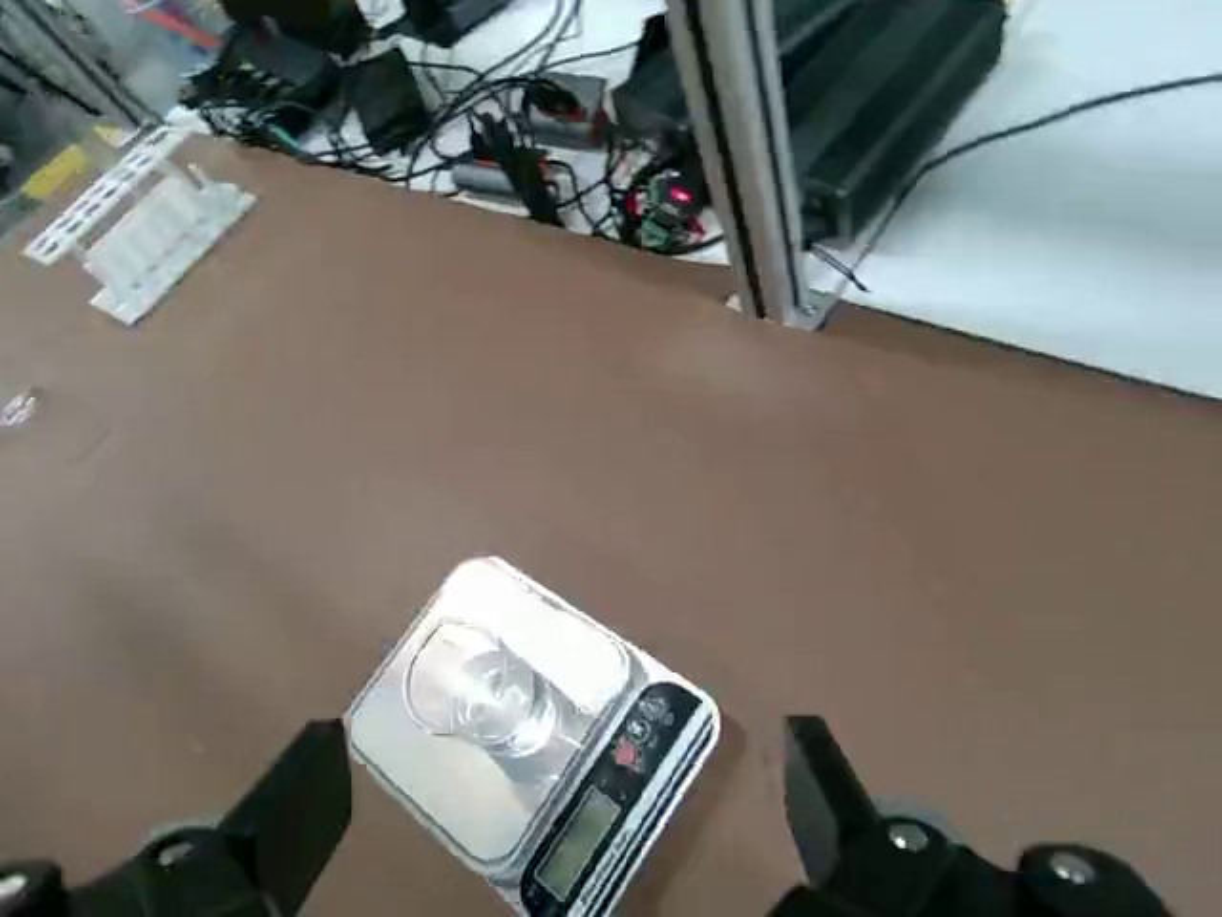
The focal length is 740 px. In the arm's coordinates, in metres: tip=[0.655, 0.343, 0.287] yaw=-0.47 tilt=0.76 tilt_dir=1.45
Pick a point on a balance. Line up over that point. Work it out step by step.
Balance: pixel (577, 816)
Going straight down, the gripper lands at: (768, 855)
Offset right in the image ≈ -0.098 m
Offset up in the image ≈ 0.020 m
Image right, in the arm's axes = (cos(yaw), sin(yaw)) = (cos(-0.47), sin(-0.47)) = (0.892, -0.453)
Image up, in the arm's axes = (-sin(yaw), cos(yaw)) = (0.453, 0.892)
Move = offset right · image right + offset up · image up = -0.098 · (0.892, -0.453) + 0.020 · (0.453, 0.892) = (-0.078, 0.062) m
New position = tip + move = (0.655, 0.343) + (-0.078, 0.062) = (0.577, 0.405) m
Length of the move = √((-0.078)² + 0.062²) = 0.100 m
Already lined up (within 0.02 m)? 0.100 ≥ 0.02, so no
